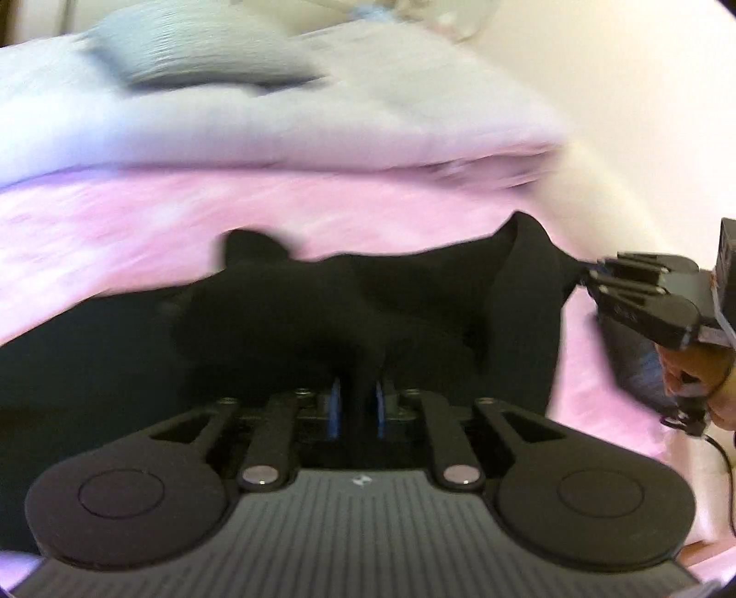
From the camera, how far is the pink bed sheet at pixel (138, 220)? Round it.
13 in, roughly.
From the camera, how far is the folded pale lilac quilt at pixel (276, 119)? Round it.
17 in, roughly.
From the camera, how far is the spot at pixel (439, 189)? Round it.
28 in, roughly.
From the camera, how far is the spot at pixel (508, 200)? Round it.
34 in, roughly.
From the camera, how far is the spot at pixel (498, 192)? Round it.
34 in, roughly.
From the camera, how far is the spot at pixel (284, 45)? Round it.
17 in, roughly.
